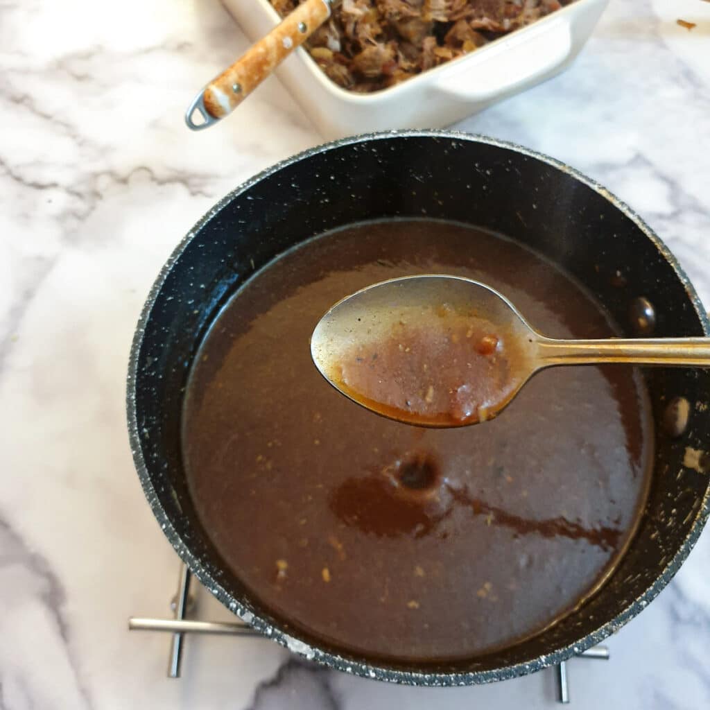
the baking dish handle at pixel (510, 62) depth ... 0.465 m
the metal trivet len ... 0.194 m
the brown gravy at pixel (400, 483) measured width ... 0.181 m
